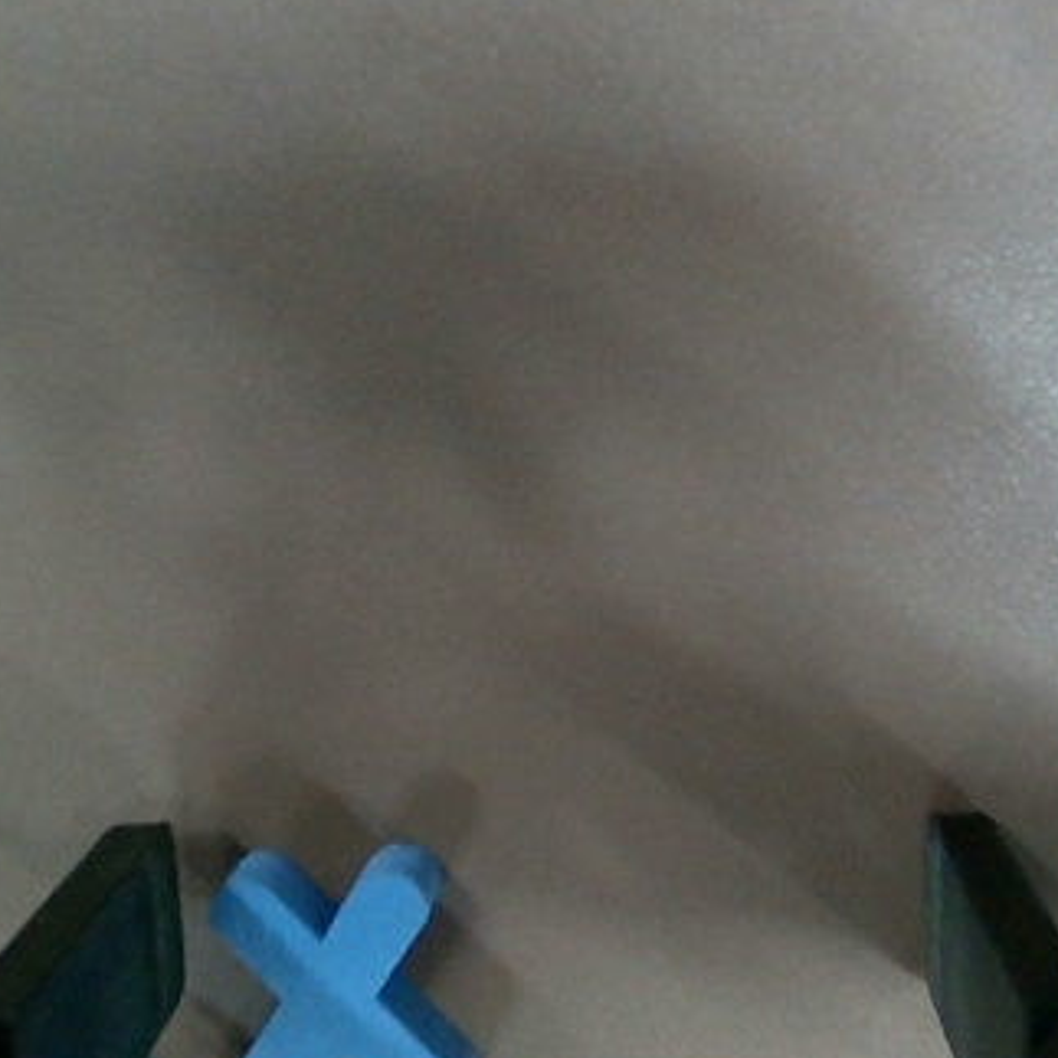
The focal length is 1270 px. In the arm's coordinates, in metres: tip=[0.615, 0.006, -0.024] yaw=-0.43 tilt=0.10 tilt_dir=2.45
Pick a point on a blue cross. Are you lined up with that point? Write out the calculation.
Blue cross: at (342, 997)
Spot straight below the gripper: (552, 839)
Gap right in the picture ≈ -0.021 m
Gap up in the picture ≈ -0.007 m
Picture right, in the arm's axes = (cos(yaw), sin(yaw)) = (cos(-0.43), sin(-0.43)) = (0.909, -0.417)
Picture up, in the arm's axes = (-sin(yaw), cos(yaw)) = (0.417, 0.909)
Move = gap right × picture right + gap up × picture up = -0.021 × (0.909, -0.417) + (-0.007) × (0.417, 0.909) = (-0.022, 0.002) m
New position = tip + move = (0.615, 0.006) + (-0.022, 0.002) = (0.593, 0.008) m
Distance to move = √((-0.022)² + 0.002²) = 0.022 m
Lined up (within 0.02 m)? 0.022 ≥ 0.02, so no
